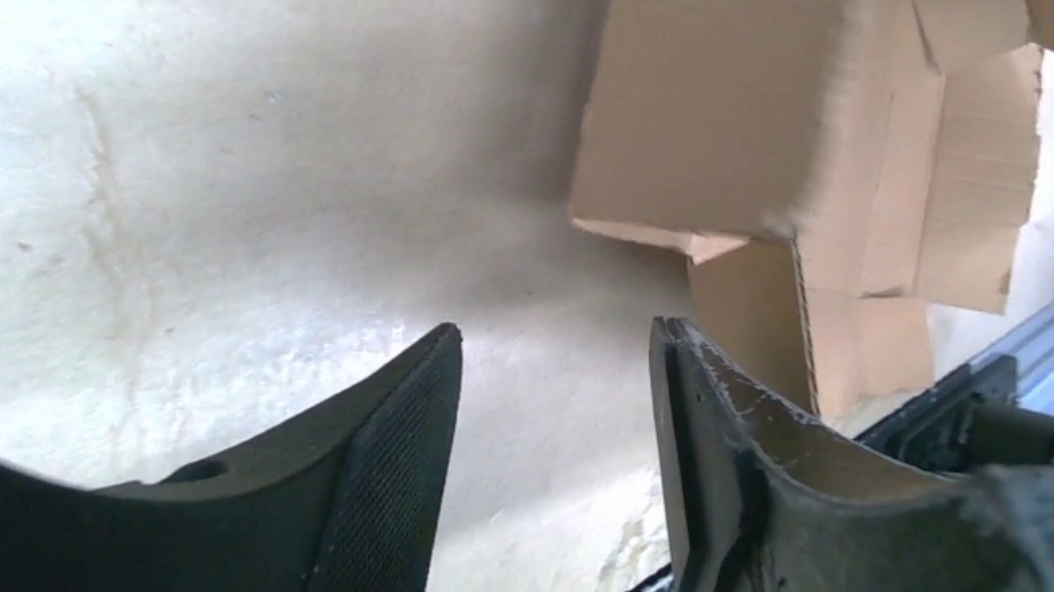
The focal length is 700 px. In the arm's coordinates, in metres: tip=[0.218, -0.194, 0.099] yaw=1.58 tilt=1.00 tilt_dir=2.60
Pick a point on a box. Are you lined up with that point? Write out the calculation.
Box: at (814, 95)
Spot straight below the gripper: (395, 279)
Offset right in the image: about 0.050 m
Offset up in the image: about 0.051 m
Image right, in the arm's axes = (cos(yaw), sin(yaw)) = (cos(1.58), sin(1.58)) = (-0.009, 1.000)
Image up, in the arm's axes = (-sin(yaw), cos(yaw)) = (-1.000, -0.009)
Move = offset right * image right + offset up * image up = 0.050 * (-0.009, 1.000) + 0.051 * (-1.000, -0.009) = (-0.051, 0.050) m
New position = tip + move = (0.218, -0.194) + (-0.051, 0.050) = (0.167, -0.144) m
Distance to move = sqrt((-0.051)^2 + 0.050^2) = 0.071 m
Lined up (within 0.02 m)? 0.071 >= 0.02, so no
